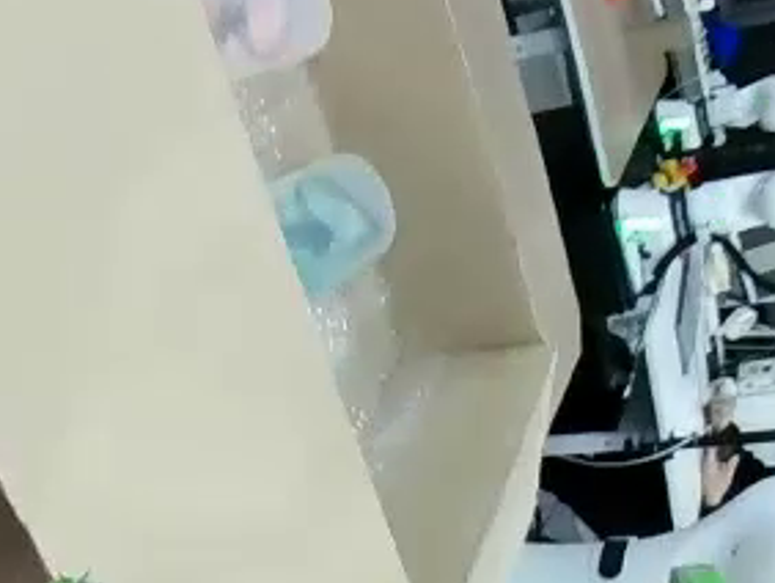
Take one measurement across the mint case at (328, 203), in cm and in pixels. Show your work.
True span ≈ 6.4 cm
Opposite edges: (309, 165), (362, 270)
Apparent span = √((362 - 309)² + (270 - 165)²) = 118 px
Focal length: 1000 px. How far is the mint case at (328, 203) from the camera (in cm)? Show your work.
Distance from the camera = focal length · true span / apparent span = 1000 · 6.4 / 118 = 54.2 cm
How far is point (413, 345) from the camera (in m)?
0.620
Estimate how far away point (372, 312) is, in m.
0.585
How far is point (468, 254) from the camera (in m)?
0.589
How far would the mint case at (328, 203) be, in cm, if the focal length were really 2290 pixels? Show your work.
Distance from the camera = focal length · true span / apparent span = 2290 · 6.4 / 118 = 124.2 cm
